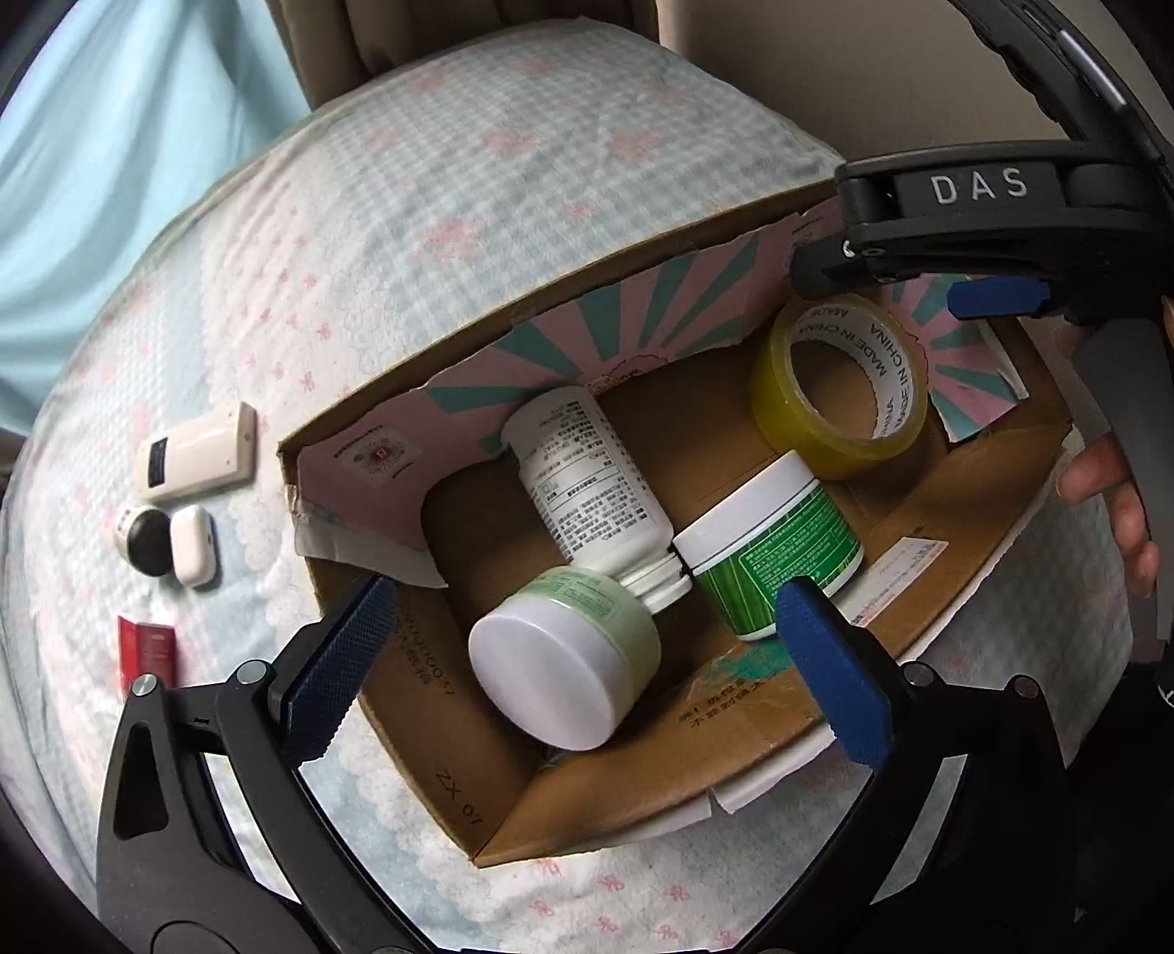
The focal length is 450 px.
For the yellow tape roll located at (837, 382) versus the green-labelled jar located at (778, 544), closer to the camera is the green-labelled jar.
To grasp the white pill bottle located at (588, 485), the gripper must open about 5 centimetres.
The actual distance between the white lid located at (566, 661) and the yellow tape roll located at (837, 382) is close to 21 centimetres.
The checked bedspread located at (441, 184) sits 31 centimetres from the camera.
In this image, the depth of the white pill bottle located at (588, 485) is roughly 19 centimetres.
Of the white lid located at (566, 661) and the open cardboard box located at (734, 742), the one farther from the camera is the white lid.
